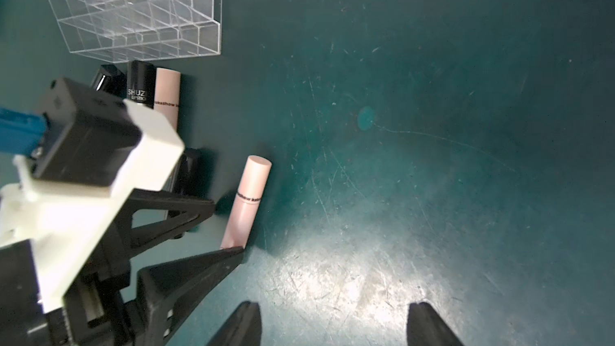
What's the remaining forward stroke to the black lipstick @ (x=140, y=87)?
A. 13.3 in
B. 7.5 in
B
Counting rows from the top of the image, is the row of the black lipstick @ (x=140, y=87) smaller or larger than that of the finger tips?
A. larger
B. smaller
B
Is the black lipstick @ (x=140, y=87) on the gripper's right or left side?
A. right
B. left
B
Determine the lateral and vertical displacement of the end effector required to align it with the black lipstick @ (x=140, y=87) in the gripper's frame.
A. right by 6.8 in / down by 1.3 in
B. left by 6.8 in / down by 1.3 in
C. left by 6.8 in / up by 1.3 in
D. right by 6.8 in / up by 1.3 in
C
